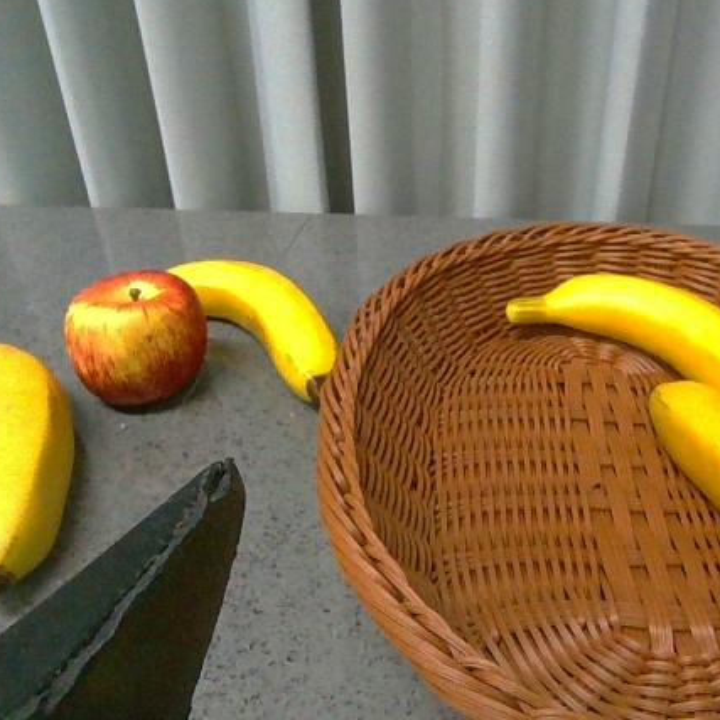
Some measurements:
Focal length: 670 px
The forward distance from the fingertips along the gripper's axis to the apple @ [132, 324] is 22 cm.
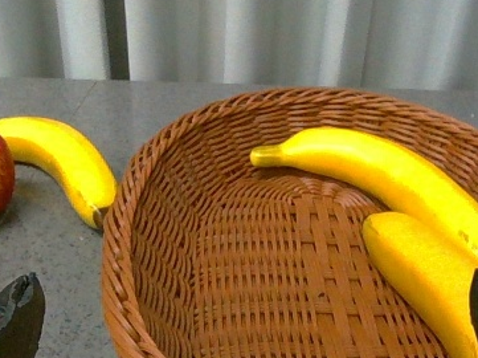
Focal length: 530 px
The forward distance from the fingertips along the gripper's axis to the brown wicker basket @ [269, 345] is 12 cm.
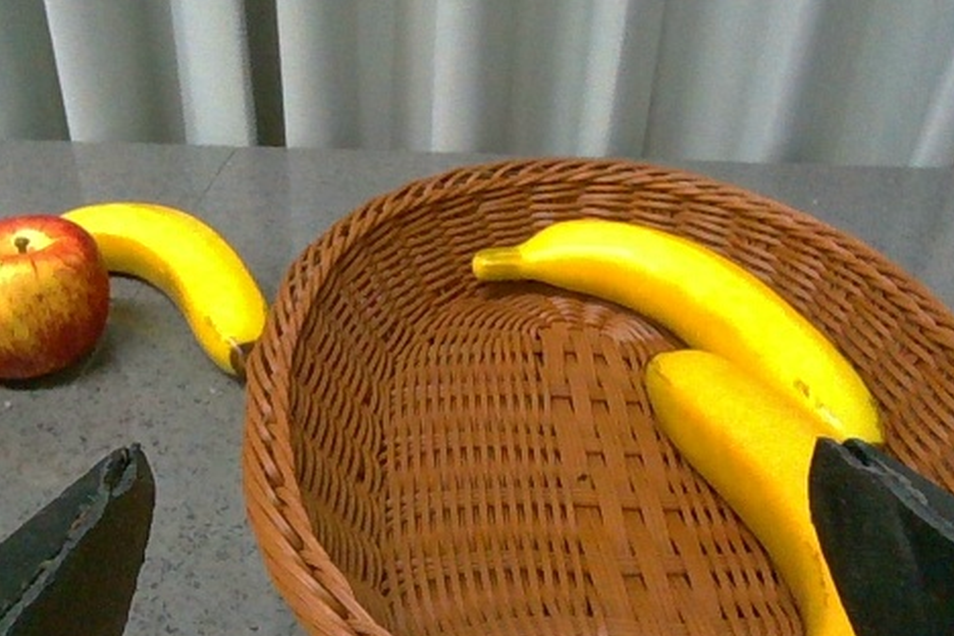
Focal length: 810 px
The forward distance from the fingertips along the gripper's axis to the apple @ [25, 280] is 22 cm.
